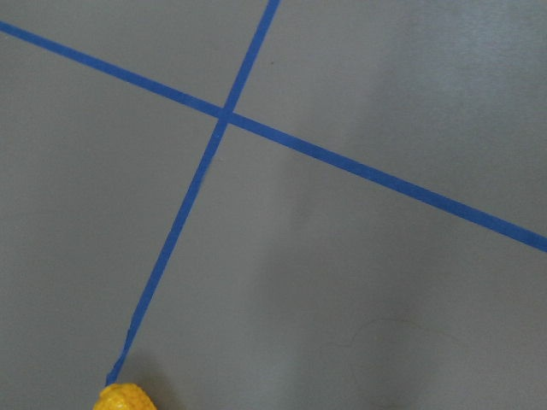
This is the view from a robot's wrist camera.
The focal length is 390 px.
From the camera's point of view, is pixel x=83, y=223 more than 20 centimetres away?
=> yes
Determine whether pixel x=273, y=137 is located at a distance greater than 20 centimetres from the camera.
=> yes
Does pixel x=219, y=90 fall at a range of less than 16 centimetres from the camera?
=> no
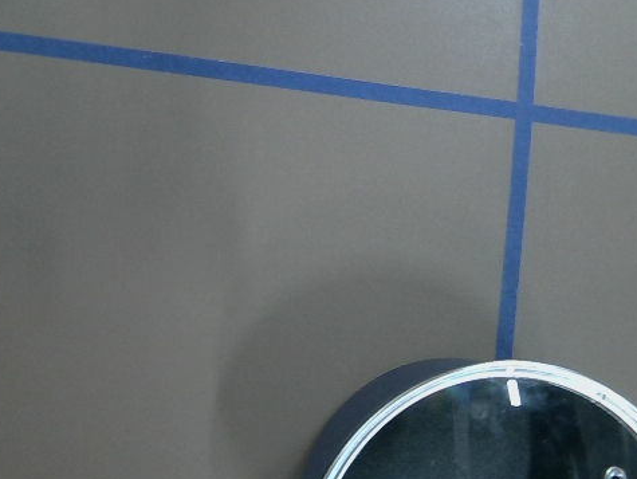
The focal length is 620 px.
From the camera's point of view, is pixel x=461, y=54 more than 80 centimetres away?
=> no
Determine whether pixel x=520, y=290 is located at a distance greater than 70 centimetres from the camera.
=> no
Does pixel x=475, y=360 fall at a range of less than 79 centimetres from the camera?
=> yes
